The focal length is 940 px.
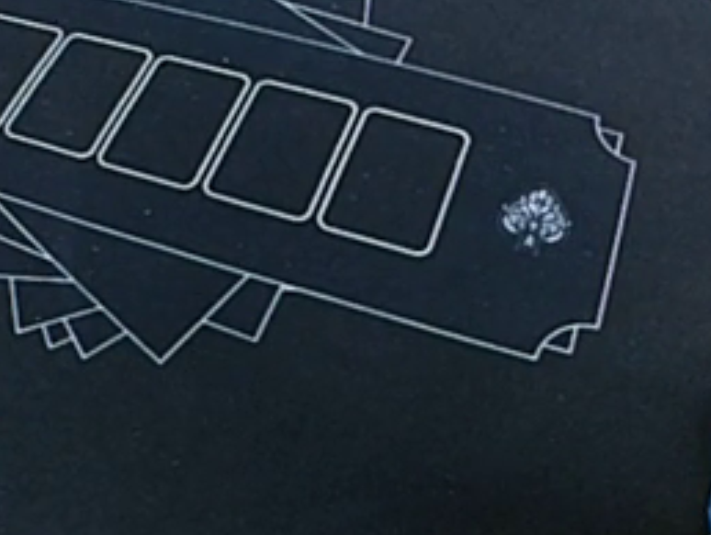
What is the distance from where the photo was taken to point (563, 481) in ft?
0.73

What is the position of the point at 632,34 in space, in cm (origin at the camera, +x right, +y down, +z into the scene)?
(9.3, -7.9, 30.0)

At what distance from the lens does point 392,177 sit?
27.0cm

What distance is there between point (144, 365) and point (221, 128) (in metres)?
0.08

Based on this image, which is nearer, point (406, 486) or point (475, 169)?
point (406, 486)

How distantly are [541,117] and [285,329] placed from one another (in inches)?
4.10

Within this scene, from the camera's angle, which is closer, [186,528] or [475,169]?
[186,528]

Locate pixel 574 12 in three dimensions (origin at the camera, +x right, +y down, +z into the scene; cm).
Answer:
(7.4, -8.7, 30.4)

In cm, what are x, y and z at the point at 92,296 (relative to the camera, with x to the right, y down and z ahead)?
(-7.2, 0.8, 25.1)

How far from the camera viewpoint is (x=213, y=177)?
0.27 m

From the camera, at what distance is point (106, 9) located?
1.007 ft

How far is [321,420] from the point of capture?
9.18 inches

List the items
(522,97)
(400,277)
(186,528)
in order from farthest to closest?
(522,97)
(400,277)
(186,528)

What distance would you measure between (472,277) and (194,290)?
7.6 cm

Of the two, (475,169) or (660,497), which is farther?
(475,169)

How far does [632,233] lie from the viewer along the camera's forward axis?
10.23 inches

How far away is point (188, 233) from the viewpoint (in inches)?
10.30

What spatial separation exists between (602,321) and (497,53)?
0.325 ft

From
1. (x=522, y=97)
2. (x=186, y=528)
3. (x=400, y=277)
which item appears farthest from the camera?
(x=522, y=97)

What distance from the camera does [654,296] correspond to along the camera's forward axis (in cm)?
24.9

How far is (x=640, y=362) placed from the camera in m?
0.24

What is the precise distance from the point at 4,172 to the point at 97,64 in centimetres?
4.8
